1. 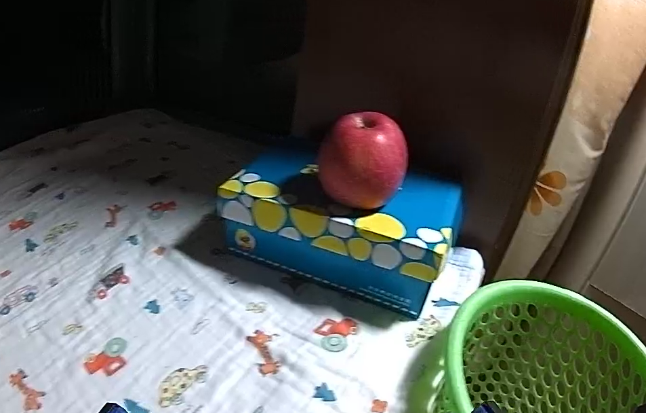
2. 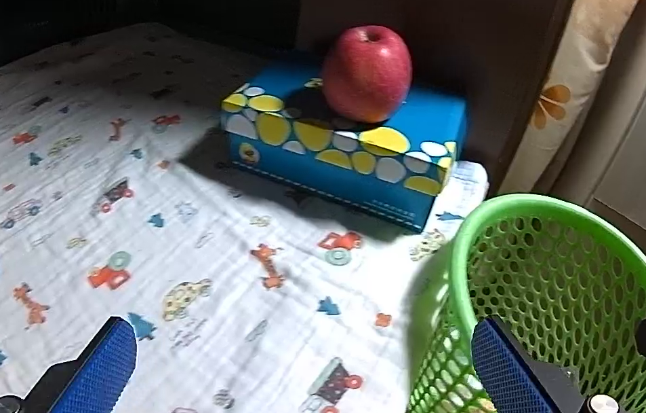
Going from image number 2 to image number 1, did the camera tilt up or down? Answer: up
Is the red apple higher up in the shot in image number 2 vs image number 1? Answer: yes
